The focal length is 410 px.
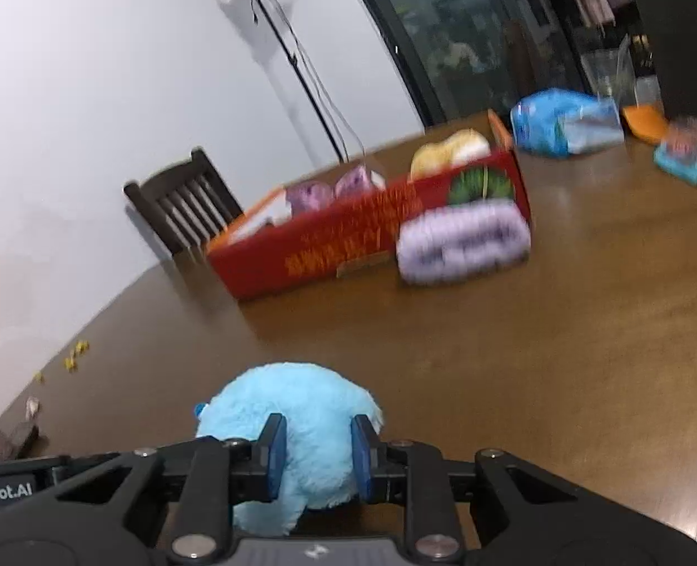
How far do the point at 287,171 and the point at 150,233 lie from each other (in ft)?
2.978

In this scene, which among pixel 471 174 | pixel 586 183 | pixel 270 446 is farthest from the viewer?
pixel 586 183

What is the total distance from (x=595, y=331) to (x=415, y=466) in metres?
0.161

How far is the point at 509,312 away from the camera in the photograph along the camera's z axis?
242 mm

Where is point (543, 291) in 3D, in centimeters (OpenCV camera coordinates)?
(12.5, 0.3, 24.6)

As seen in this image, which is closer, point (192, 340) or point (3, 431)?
point (192, 340)

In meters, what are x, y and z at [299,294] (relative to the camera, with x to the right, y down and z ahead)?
(-0.048, 0.011, 0.404)

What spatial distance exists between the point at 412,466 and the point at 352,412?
62mm

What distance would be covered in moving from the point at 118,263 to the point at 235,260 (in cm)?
71.9

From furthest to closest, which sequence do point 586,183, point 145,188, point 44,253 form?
point 145,188 > point 44,253 > point 586,183

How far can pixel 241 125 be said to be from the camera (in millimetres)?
1614

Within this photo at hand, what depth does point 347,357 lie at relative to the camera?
27.5 centimetres

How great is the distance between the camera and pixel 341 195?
48.0 centimetres

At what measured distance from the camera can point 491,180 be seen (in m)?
0.317

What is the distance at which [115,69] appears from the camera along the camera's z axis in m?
1.041

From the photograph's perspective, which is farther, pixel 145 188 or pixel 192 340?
pixel 145 188

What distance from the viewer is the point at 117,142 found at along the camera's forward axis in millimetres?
1019

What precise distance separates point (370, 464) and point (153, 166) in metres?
1.265

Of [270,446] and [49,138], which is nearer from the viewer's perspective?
[270,446]

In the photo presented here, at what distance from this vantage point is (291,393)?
0.150 meters

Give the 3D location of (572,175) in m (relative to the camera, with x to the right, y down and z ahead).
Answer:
(0.239, -0.120, 0.385)

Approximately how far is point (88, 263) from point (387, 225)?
0.840 m

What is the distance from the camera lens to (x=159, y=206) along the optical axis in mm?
1047
